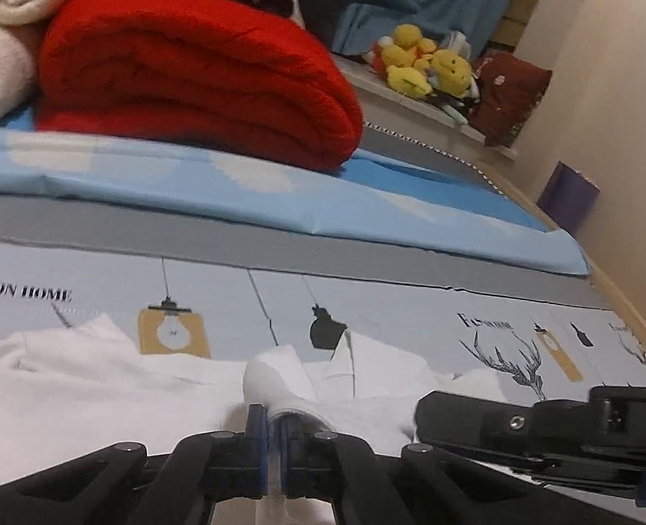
Kindly provide the distance between pixel (x=438, y=270) and the printed sheet @ (x=53, y=282). In meters, please.
Answer: 0.540
